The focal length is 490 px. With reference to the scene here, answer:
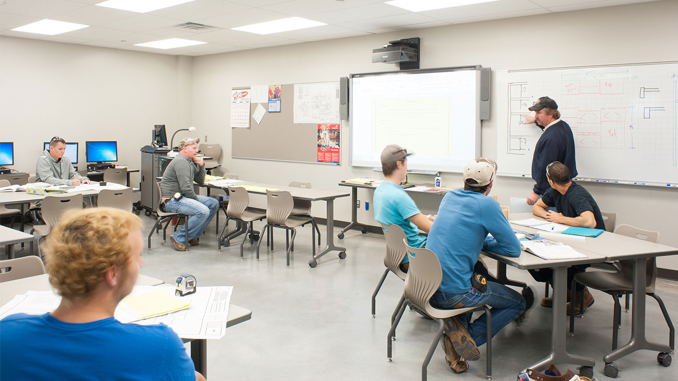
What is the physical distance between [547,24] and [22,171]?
24.6 ft

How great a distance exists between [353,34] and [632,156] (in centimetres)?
379

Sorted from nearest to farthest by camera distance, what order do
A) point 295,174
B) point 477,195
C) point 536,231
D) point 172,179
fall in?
point 477,195 → point 536,231 → point 172,179 → point 295,174

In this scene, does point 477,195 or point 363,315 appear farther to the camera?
point 363,315

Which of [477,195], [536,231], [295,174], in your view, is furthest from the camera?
[295,174]

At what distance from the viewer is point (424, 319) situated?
3.79 meters

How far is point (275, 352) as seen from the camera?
10.5 ft

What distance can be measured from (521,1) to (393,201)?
2821 mm

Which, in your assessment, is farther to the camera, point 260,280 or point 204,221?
point 204,221

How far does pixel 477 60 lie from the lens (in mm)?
5863

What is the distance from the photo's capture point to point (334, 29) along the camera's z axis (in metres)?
6.38

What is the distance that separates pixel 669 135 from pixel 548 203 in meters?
1.71

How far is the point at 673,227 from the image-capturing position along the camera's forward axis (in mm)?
4824

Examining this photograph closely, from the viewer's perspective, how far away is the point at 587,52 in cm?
513

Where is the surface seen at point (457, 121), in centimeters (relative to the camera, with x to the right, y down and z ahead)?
(147, -86, 605)

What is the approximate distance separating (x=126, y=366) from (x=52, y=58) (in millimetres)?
8016

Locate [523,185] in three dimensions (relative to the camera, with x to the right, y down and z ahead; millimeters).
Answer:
(2136, -53, 5648)

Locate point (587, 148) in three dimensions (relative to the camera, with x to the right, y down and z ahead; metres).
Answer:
(2.62, -0.45, 5.15)

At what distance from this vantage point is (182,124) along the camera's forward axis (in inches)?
368

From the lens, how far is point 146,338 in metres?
1.16

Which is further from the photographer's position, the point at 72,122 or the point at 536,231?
the point at 72,122

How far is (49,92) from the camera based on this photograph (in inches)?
299

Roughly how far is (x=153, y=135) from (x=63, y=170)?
8.20 feet
